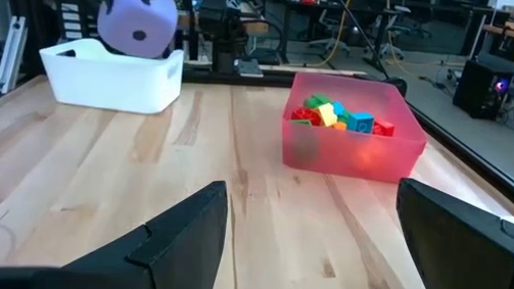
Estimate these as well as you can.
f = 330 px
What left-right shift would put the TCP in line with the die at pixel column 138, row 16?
200 millimeters to the left

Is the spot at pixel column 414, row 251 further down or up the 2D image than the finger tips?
down

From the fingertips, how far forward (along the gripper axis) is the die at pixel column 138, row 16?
~353 millimeters

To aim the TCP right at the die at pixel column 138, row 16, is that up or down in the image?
up

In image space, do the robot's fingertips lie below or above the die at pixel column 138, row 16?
below

